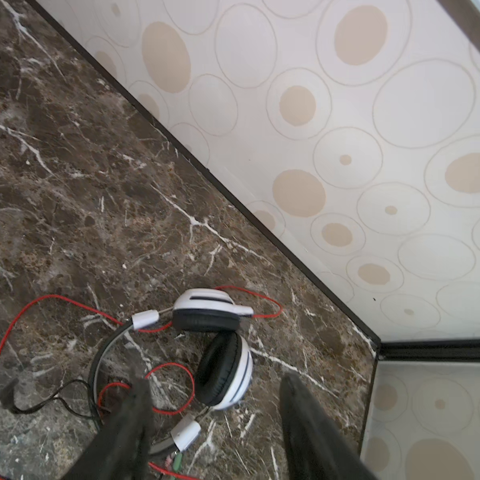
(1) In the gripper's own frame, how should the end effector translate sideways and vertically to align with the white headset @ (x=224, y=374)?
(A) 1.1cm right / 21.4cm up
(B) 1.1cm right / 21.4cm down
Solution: B
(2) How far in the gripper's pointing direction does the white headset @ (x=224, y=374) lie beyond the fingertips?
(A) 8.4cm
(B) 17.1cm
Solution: B
